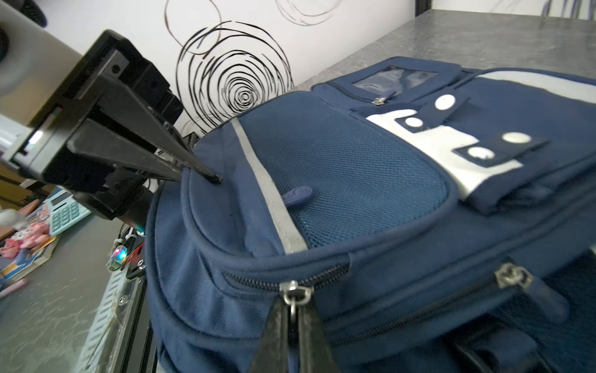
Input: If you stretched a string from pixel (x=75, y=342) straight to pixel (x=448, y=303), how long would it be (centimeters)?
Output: 45.6 cm
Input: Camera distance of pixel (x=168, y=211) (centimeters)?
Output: 15.1 cm
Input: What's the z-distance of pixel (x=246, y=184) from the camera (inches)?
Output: 5.7 in
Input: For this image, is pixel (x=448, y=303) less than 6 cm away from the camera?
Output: no
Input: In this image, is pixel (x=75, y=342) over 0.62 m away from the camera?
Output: no
